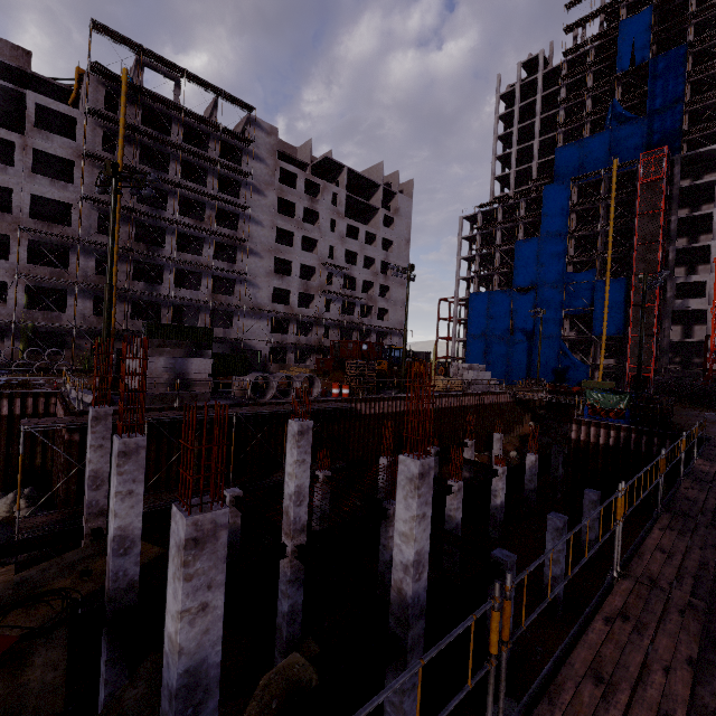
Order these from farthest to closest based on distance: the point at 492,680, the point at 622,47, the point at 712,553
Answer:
the point at 622,47, the point at 712,553, the point at 492,680

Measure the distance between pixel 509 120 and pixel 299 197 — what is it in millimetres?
50181

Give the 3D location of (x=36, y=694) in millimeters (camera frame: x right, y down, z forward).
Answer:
(-5745, 6005, 6395)

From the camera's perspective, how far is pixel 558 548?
14977 millimetres

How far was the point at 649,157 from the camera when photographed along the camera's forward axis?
46562mm

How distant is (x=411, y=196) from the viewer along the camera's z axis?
66.2m

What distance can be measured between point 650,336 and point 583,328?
7.74 m

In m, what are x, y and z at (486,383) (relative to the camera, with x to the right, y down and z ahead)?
(14.56, 2.86, 40.69)

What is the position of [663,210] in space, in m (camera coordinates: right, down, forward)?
(39.08, -18.79, 45.72)

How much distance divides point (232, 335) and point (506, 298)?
44728 mm

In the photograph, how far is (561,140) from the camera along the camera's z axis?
2400 inches

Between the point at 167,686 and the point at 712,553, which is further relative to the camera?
the point at 712,553

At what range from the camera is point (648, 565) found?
5824 mm

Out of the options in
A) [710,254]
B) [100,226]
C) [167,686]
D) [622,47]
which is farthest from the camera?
[622,47]

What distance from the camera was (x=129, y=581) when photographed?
8742mm

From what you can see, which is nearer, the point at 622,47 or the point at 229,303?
the point at 229,303

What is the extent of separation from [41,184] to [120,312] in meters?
12.5

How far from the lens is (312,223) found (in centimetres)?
5428

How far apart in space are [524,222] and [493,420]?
127ft

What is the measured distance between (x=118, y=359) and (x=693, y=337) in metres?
68.2

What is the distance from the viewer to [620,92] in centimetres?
5500

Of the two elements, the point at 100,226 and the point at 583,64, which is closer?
the point at 100,226

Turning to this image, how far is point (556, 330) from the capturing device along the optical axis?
5494cm
